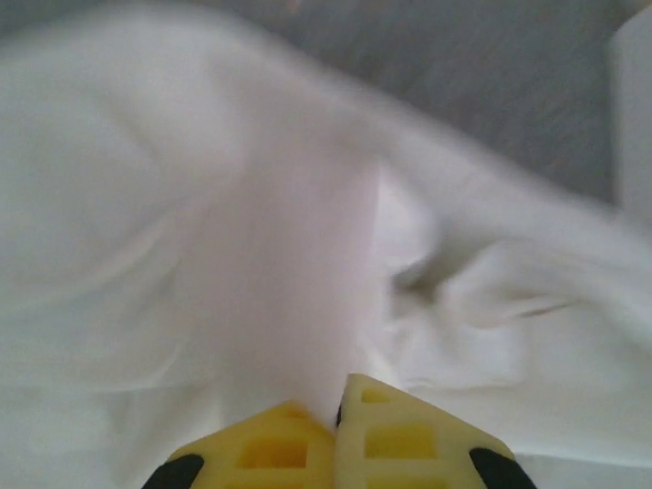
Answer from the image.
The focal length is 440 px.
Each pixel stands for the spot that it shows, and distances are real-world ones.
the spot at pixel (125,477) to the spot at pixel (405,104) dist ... 281 mm.
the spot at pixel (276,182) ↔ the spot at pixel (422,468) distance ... 205 mm.
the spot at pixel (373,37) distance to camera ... 301 mm.
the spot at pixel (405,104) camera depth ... 317 mm.
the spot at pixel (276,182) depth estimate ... 250 mm.
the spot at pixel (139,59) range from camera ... 214 mm.
